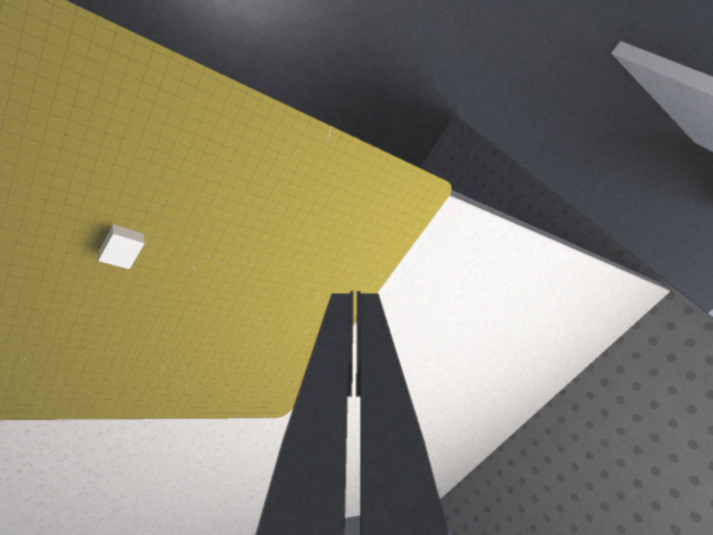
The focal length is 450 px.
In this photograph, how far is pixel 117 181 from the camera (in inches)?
14.25

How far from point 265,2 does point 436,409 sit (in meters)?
1.009

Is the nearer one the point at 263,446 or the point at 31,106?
the point at 31,106

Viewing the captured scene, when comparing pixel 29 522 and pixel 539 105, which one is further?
pixel 539 105

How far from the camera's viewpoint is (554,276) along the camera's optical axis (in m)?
0.715

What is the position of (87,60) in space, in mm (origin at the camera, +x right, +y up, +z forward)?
(-180, 139, 303)

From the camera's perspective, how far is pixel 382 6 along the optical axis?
119.5 centimetres

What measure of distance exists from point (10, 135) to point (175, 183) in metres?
0.112

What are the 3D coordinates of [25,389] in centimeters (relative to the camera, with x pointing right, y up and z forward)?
(-34.0, -12.5, 46.4)

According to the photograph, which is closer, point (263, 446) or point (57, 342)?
point (57, 342)

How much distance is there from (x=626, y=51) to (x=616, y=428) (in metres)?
1.278

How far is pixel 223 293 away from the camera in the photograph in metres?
0.480

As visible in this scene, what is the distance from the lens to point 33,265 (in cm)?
38.2

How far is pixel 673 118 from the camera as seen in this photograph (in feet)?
6.320

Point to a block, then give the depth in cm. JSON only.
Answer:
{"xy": [120, 246], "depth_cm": 38.4}

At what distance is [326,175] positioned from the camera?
43.3 centimetres

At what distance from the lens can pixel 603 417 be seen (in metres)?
0.979

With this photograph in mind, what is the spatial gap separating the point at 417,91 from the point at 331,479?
1.446 metres
